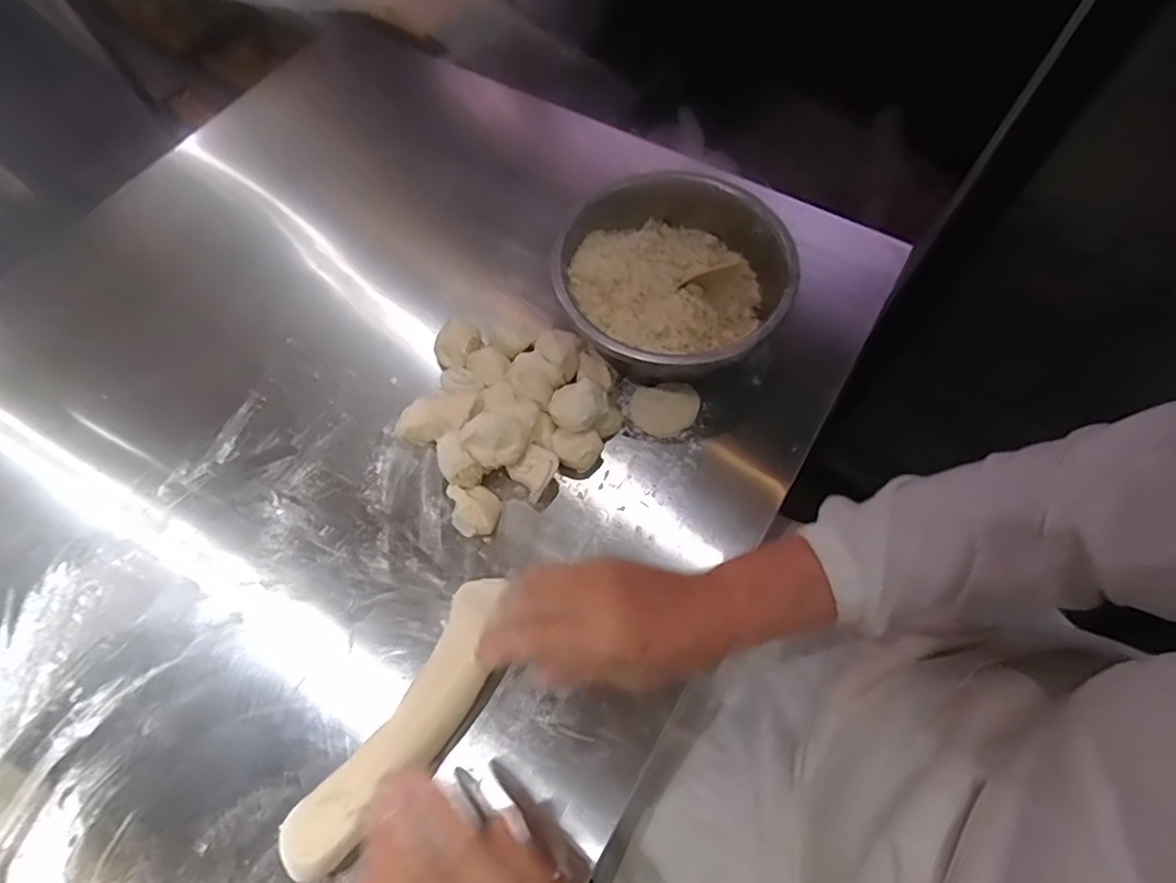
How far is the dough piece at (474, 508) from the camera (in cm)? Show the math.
Endpoints: (452, 511), (501, 511)
True span ≈ 4.0 cm
Span in the image = 501 - 452 = 49 px
Focal length ≈ 580 px
Distance = focal length · true span / span in the image = 580 · 4.0 / 49 = 47.3 cm
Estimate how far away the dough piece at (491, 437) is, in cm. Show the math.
Endpoints: (459, 433), (531, 433)
True span ≈ 5.8 cm
Span in the image = 531 - 459 = 72 px
Distance = focal length · true span / span in the image = 580 · 5.8 / 72 = 46.7 cm
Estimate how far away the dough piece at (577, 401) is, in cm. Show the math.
Endpoints: (547, 405), (608, 405)
True span ≈ 5.0 cm
Span in the image = 608 - 547 = 61 px
Distance = focal length · true span / span in the image = 580 · 5.0 / 61 = 47.5 cm
